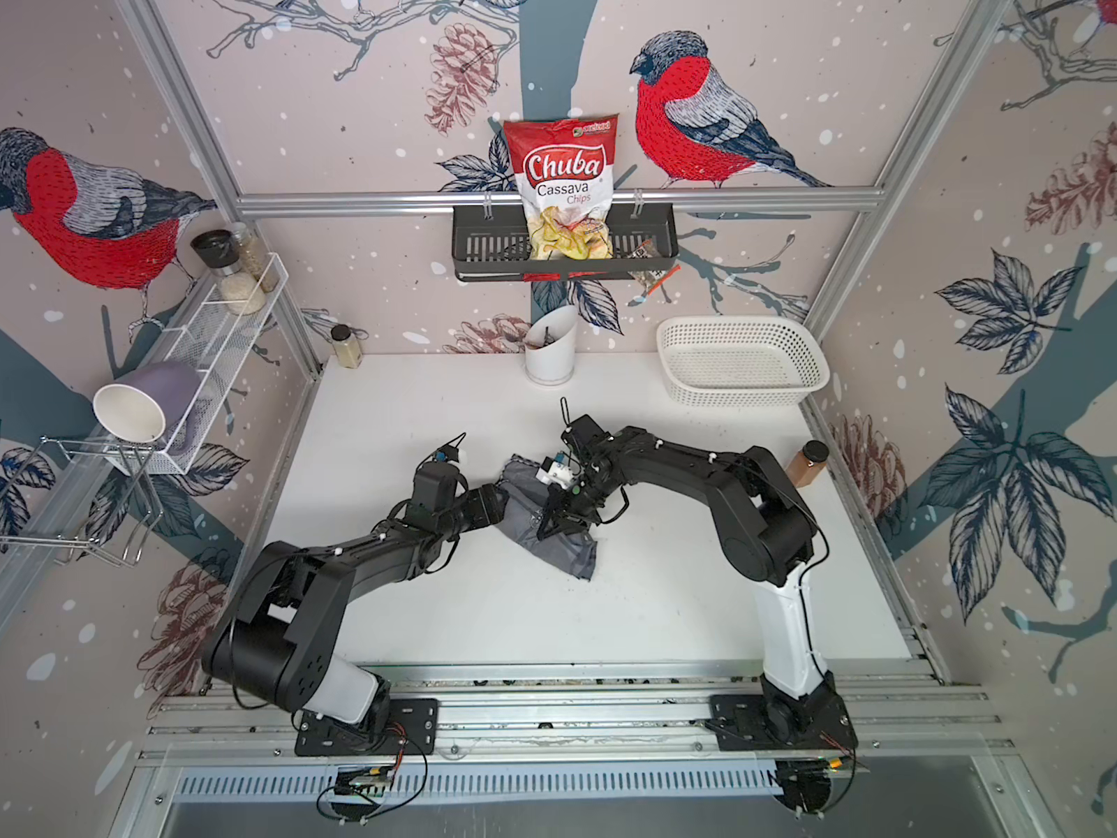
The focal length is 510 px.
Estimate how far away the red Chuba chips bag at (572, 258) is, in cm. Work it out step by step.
Opposite edges: (533, 258), (612, 258)
True span ≈ 14.1 cm
Apparent span = 612 − 533 = 79 px
Distance from the camera = focal length × true span / apparent span = 510 × 14.1 / 79 = 91.0 cm
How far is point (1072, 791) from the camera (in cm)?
65.0
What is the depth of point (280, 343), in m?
1.16
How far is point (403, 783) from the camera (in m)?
0.71
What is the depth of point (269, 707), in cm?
45.1
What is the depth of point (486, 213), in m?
0.93
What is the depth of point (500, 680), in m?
0.82
